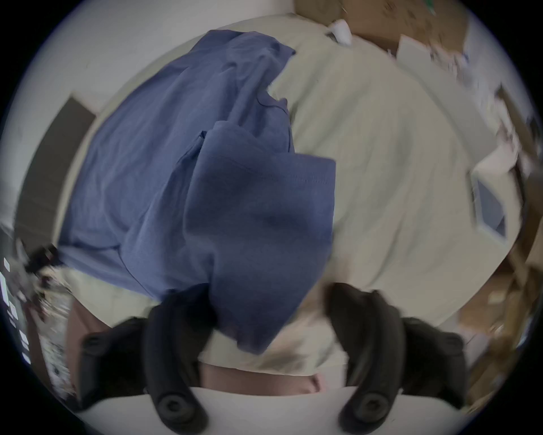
what depth is the point at (375, 95) at
A rough figure will do. Spell it out.
=> eleven centimetres
what depth is the point at (167, 234) at
A rough figure will do. Spell it out.
=> eleven centimetres
what depth is the point at (334, 228) at
A rough figure will do. Spell it out.
=> ten centimetres
what depth is the point at (366, 177) at
A rough figure will do. Spell it out.
=> ten centimetres
what depth is the point at (337, 154) at
A rough figure will do. Spell it out.
=> eleven centimetres
what depth is the point at (266, 78) at
A rough figure will do. Spell it out.
=> fourteen centimetres
How far off is the point at (188, 264) from whoever took this picture? A rough figure will do. Spell it out.
=> eleven centimetres
Report the point-to-point distance between the point at (366, 177) and the point at (167, 234). A rough figure will do. Spell it out.
=> sixteen centimetres
